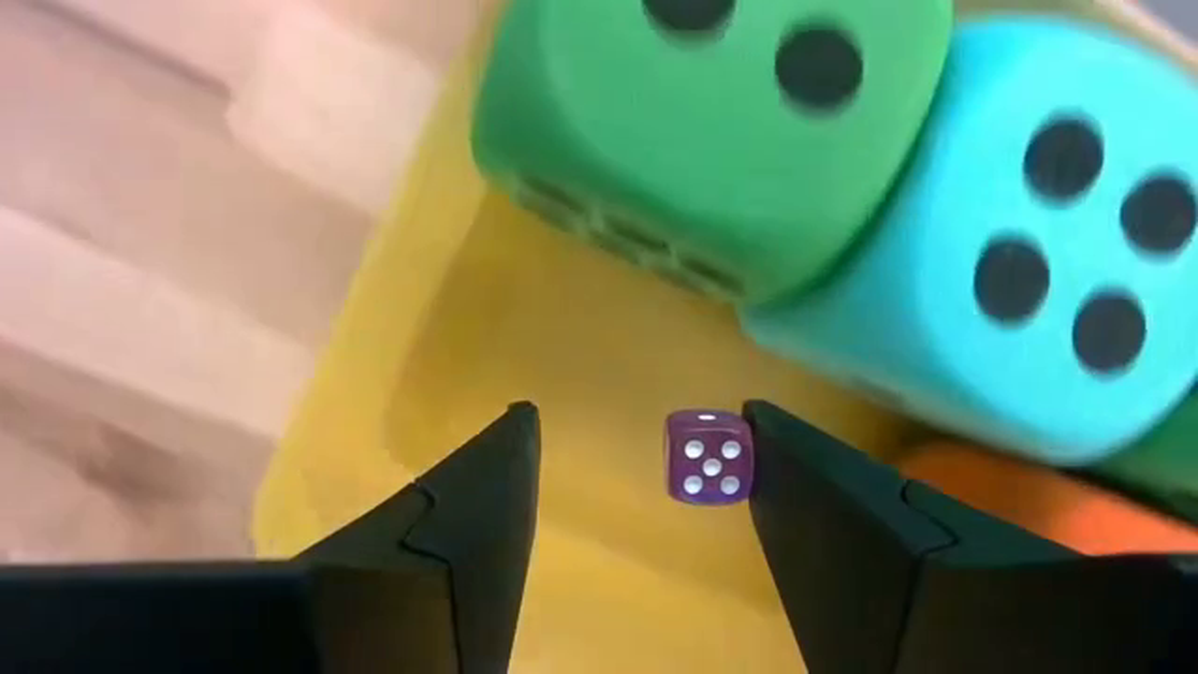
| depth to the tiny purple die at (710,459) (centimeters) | 9.8 |
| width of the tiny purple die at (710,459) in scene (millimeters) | 14 |
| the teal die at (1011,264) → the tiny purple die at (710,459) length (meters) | 0.074 |
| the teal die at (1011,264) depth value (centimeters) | 11.8 |
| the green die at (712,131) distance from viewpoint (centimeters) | 10.9 |
